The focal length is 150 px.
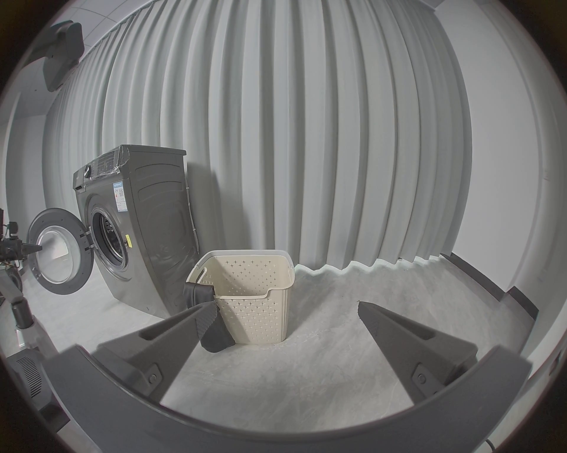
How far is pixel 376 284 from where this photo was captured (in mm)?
922

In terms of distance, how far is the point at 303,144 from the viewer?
848mm

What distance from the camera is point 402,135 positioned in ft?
2.43

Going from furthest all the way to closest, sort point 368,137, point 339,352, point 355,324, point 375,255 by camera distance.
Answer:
point 375,255
point 368,137
point 355,324
point 339,352

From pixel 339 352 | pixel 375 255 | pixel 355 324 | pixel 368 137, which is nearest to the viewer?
pixel 339 352

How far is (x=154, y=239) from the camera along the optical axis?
21.02 inches

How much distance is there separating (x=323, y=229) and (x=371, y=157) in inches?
22.38

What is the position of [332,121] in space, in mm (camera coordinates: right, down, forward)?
(286, -616, 776)

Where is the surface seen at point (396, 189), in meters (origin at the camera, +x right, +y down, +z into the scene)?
(0.770, -0.245, 0.894)

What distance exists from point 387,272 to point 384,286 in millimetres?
198

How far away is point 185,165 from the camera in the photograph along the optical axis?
2.693 ft

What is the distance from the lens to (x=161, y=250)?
0.57 meters

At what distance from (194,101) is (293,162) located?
29.65 inches

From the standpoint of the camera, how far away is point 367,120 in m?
0.78

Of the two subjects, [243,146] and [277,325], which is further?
[243,146]

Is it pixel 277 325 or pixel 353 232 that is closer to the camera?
pixel 277 325

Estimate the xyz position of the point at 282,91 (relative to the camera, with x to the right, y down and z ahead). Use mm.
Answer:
(-9, -753, 691)

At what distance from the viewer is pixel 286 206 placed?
3.056ft

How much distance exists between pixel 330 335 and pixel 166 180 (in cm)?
105.9

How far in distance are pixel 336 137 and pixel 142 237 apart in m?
1.11

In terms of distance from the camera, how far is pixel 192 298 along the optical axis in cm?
42.2

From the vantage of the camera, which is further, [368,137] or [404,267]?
[404,267]

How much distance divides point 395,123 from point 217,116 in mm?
1082
